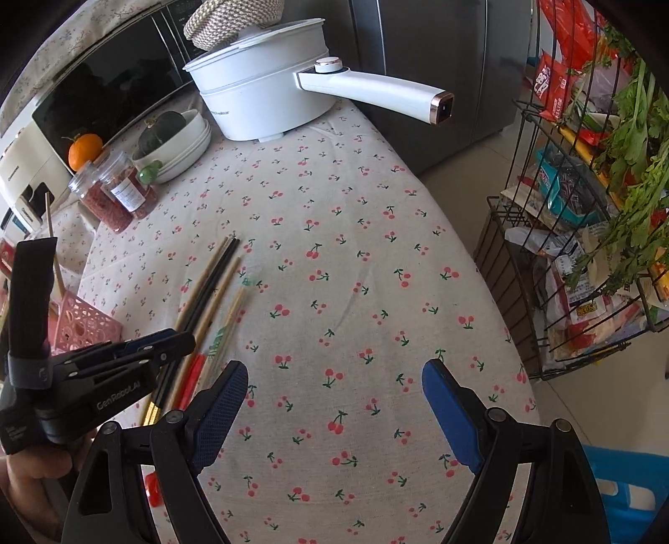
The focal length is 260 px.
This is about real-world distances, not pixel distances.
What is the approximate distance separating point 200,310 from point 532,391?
0.313 m

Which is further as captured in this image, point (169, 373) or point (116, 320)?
point (116, 320)

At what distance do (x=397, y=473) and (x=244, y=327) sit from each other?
17.5 cm

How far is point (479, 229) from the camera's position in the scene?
1.892ft

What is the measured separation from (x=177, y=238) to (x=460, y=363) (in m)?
0.353

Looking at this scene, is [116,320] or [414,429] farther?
[116,320]

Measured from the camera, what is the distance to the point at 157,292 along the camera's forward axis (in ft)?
0.852

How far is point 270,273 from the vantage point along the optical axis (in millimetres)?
242

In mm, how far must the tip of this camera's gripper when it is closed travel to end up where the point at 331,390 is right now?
66

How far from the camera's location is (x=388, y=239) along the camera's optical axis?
236 mm

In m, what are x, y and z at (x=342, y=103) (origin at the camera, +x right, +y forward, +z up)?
(0.011, 0.376, 0.348)

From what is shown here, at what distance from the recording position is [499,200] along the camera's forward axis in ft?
1.094

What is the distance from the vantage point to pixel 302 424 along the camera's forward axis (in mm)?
176

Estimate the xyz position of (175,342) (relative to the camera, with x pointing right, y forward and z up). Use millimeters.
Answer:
(-123, 167, -37)

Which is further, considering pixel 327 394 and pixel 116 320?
pixel 116 320

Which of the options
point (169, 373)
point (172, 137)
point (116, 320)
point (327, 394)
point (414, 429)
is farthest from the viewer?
point (172, 137)

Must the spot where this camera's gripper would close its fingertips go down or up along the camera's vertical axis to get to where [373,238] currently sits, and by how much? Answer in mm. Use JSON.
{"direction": "up", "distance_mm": 89}

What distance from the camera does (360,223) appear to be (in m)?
0.250

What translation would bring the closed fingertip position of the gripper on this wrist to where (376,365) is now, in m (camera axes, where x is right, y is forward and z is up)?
(0.029, 0.057, -0.016)

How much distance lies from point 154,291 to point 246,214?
0.152 meters

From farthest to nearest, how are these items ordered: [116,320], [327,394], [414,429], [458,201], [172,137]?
[458,201], [172,137], [116,320], [327,394], [414,429]

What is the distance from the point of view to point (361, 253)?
233 mm

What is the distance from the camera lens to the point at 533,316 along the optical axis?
27.4 cm

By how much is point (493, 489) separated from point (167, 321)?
0.299 metres

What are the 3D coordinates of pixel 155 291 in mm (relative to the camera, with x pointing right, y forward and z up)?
(-222, 261, 3)

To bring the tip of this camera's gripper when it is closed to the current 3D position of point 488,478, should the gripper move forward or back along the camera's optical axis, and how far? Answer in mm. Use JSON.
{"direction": "back", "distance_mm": 84}

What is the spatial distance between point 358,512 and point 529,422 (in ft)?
0.478
